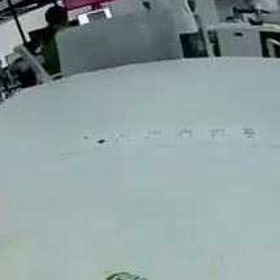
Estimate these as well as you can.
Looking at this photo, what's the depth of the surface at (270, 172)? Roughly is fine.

Somewhere near 10 inches.

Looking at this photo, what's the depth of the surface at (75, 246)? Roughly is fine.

Somewhere near 8 inches.

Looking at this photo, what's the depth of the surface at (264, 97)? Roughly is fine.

Somewhere near 19 inches.

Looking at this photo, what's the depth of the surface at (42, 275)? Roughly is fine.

Somewhere near 7 inches.

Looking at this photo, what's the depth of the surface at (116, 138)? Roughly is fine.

Somewhere near 16 inches.

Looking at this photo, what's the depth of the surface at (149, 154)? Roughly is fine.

Somewhere near 13 inches.

